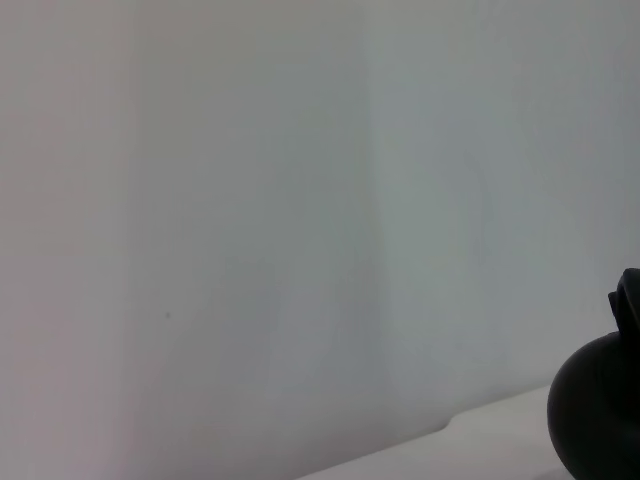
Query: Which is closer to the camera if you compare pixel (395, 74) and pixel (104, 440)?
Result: Pixel (104, 440).
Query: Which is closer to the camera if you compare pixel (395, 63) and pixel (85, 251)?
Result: Pixel (85, 251).
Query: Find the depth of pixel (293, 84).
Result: 22.1 in.
